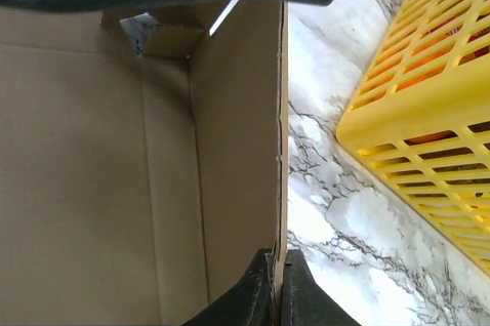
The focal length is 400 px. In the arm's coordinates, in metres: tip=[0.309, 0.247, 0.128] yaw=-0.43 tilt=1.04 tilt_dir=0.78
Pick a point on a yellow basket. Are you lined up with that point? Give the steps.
Yellow basket: pixel (484, 112)
Where the gripper would land if lowered straight down: (189, 249)
Offset right in the picture ≈ 0.094 m
Offset up in the picture ≈ 0.064 m
Picture right, in the arm's axes = (cos(yaw), sin(yaw)) = (cos(-0.43), sin(-0.43)) = (0.909, -0.417)
Picture up, in the arm's axes = (-sin(yaw), cos(yaw)) = (0.417, 0.909)
Move = offset right * picture right + offset up * picture up = 0.094 * (0.909, -0.417) + 0.064 * (0.417, 0.909) = (0.112, 0.019) m
Goal = tip + move = (0.309, 0.247) + (0.112, 0.019) = (0.421, 0.266) m
Length of the move = sqrt(0.112^2 + 0.019^2) = 0.114 m
Lined up (within 0.02 m)? 0.114 >= 0.02, so no
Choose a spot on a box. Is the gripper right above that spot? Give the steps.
Box: pixel (126, 186)
Where the gripper would land if lowered straight down: (189, 249)
Offset right in the picture ≈ -0.037 m
Offset up in the picture ≈ 0.037 m
Picture right, in the arm's axes = (cos(yaw), sin(yaw)) = (cos(-0.43), sin(-0.43)) = (0.909, -0.417)
Picture up, in the arm's axes = (-sin(yaw), cos(yaw)) = (0.417, 0.909)
Move = offset right * picture right + offset up * picture up = -0.037 * (0.909, -0.417) + 0.037 * (0.417, 0.909) = (-0.018, 0.049) m
Goal = tip + move = (0.309, 0.247) + (-0.018, 0.049) = (0.291, 0.296) m
Length of the move = sqrt((-0.018)^2 + 0.049^2) = 0.052 m
Lined up (within 0.02 m)? 0.052 >= 0.02, so no
